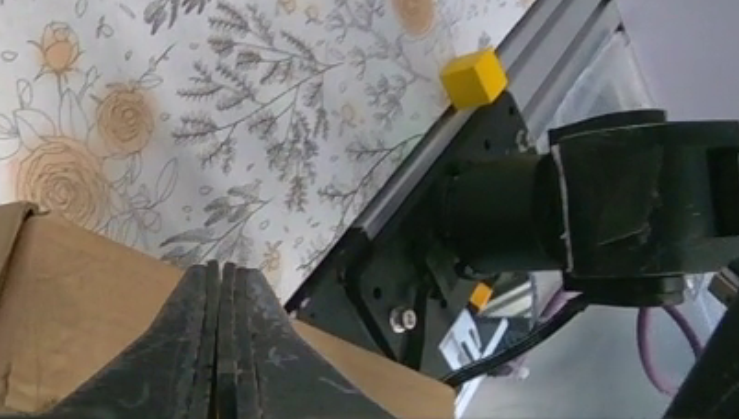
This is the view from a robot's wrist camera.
How far away does the surface at (247, 383) sit from the point where this was shot?
Approximately 86 millimeters.
What distance is the surface at (550, 243) from the camera at?
Somewhere near 416 millimeters.
Could you check which is nearer to the camera, the surface at (486, 21) or the surface at (679, 234)?
The nearer one is the surface at (679, 234).
The surface at (105, 124) nearer to the lens than the surface at (710, 364)?
no
